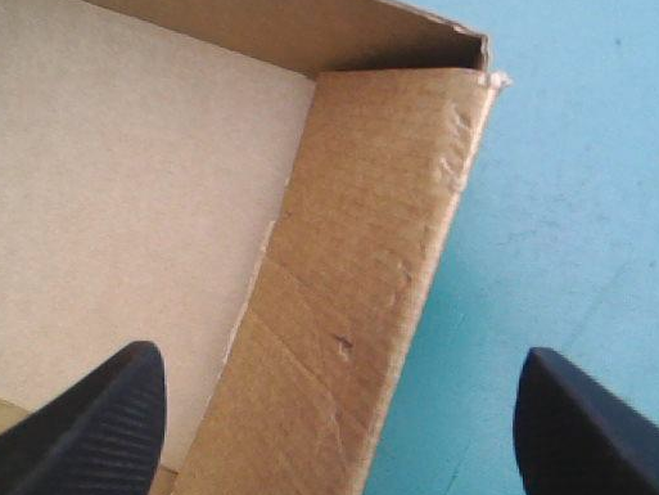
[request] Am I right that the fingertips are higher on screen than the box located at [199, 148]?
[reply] No.
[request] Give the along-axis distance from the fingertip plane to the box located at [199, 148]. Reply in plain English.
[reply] Only counting the approach direction, the box located at [199, 148] is forward of the fingertip plane by 158 millimeters.
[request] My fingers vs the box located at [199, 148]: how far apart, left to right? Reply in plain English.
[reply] The sideways correction needed to align the end effector with the box located at [199, 148] is 58 millimeters left.
